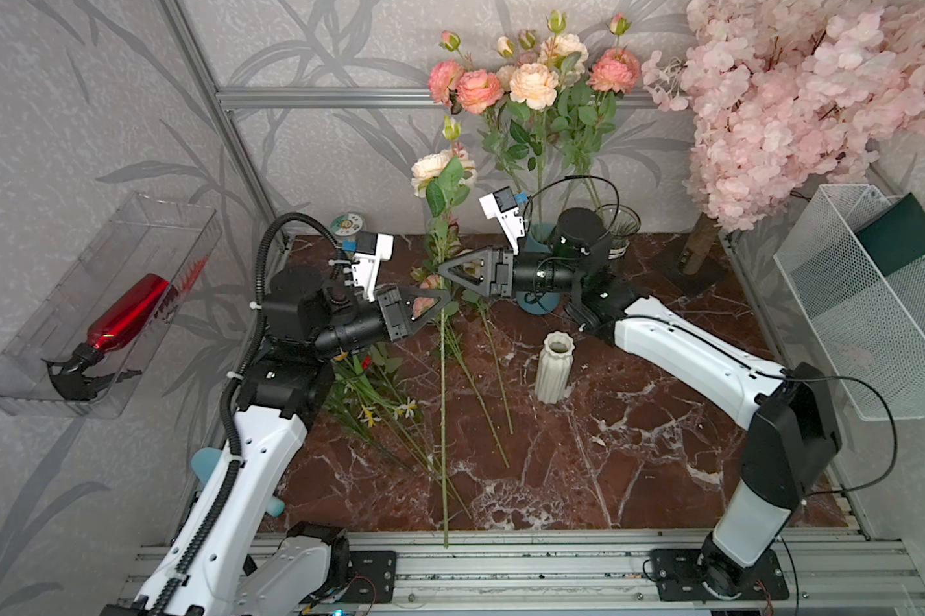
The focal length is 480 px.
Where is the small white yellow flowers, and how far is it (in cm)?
(365, 417), 85.3 cm
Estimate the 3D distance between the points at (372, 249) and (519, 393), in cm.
48.7
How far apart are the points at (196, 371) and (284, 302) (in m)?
0.58
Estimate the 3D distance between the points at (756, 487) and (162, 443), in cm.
91.1
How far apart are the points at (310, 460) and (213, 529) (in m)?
0.48
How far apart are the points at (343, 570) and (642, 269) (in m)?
0.88
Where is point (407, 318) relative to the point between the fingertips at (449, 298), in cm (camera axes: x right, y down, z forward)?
-5.2, 2.4, -3.3
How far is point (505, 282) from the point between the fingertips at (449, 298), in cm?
8.3
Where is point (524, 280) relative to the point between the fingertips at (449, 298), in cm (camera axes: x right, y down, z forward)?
10.1, -2.5, -0.5
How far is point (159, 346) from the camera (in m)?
0.66
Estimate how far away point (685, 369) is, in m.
0.53
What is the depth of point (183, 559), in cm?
40.0
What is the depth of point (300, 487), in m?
0.84
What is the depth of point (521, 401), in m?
0.95
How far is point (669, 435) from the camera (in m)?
0.90
